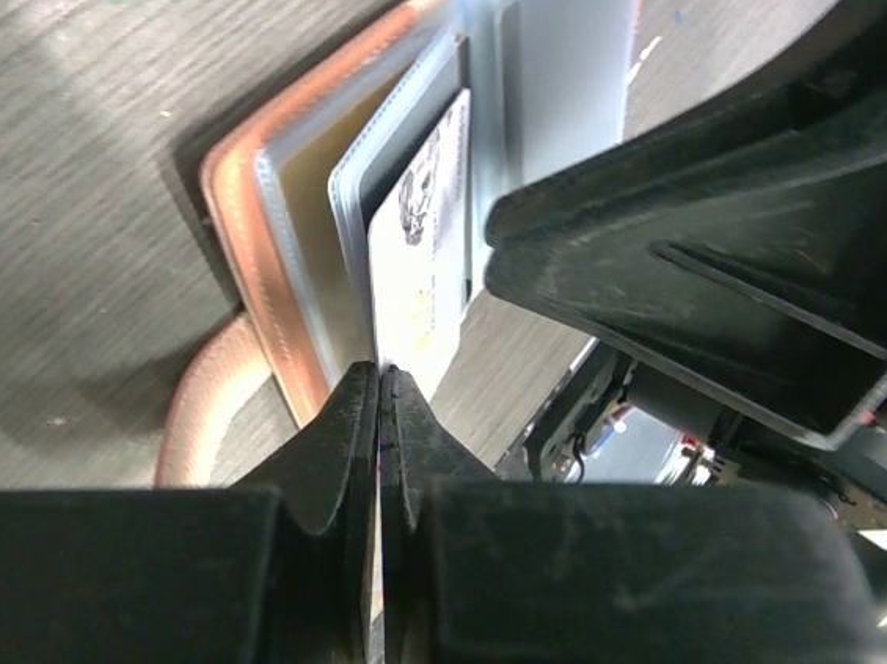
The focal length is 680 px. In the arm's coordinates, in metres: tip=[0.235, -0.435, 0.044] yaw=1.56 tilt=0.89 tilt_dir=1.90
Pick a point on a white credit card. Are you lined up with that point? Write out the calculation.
White credit card: pixel (416, 231)
Where the gripper would land if it went straight down: (328, 345)
Gap right in the image ≈ 0.024 m
Gap up in the image ≈ 0.022 m
Image right, in the arm's axes = (cos(yaw), sin(yaw)) = (cos(1.56), sin(1.56)) = (0.011, 1.000)
Image up, in the arm's axes = (-sin(yaw), cos(yaw)) = (-1.000, 0.011)
Move = gap right · image right + gap up · image up = 0.024 · (0.011, 1.000) + 0.022 · (-1.000, 0.011) = (-0.022, 0.024) m
New position = tip + move = (0.235, -0.435) + (-0.022, 0.024) = (0.213, -0.411) m
Length of the move = √((-0.022)² + 0.024²) = 0.033 m
Lined up (within 0.02 m)? 0.033 ≥ 0.02, so no
